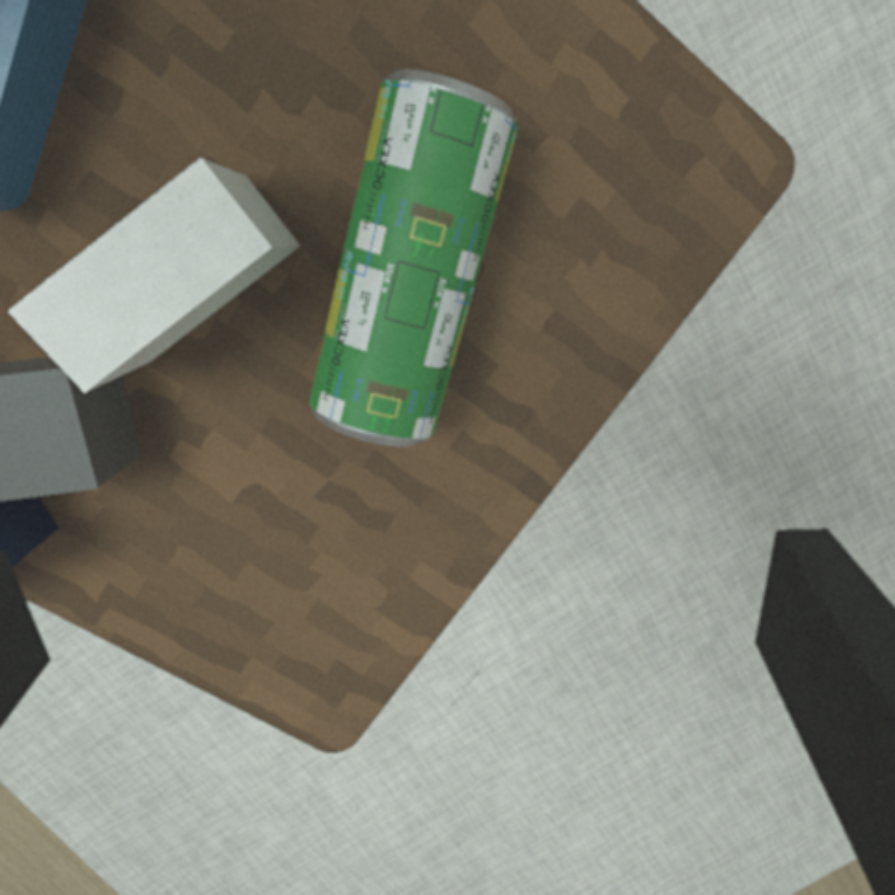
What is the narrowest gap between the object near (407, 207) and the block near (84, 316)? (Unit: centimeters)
2.0 cm.

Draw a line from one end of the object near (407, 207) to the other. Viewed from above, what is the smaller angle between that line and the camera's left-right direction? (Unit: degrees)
75 degrees.

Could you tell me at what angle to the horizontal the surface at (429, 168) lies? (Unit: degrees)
5 degrees.

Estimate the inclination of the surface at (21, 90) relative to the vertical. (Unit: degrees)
0 degrees.

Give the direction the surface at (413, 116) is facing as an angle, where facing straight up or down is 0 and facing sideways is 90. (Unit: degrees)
27 degrees.

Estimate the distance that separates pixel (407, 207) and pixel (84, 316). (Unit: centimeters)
11.5 cm.

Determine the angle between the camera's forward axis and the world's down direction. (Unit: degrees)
16 degrees.

